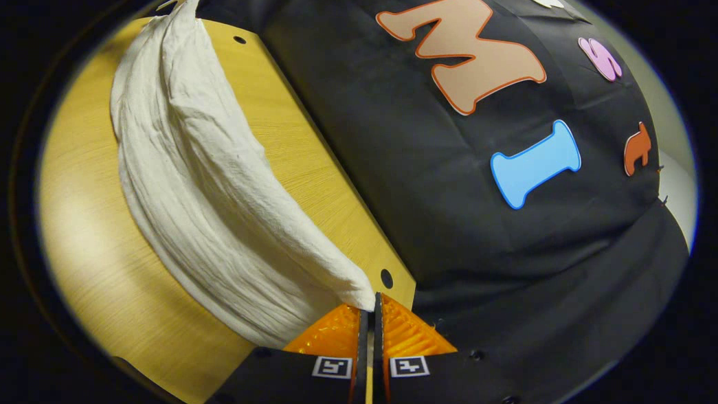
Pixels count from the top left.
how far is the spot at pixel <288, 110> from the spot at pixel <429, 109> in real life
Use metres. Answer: The direct distance between the spot at pixel <429, 109> and the spot at pixel <288, 110> works out to 0.311 m.
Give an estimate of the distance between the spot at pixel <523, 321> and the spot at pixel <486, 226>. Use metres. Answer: distance from the spot at pixel <523, 321> to the spot at pixel <486, 226> is roughly 0.436 m
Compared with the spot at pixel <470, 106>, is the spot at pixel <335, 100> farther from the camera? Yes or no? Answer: Yes.
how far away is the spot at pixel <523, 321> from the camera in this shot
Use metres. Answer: The spot at pixel <523, 321> sits 0.454 m from the camera.
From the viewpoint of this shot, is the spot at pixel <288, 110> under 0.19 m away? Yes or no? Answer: No.
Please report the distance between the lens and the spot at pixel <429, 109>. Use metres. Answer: The depth of the spot at pixel <429, 109> is 0.390 m.
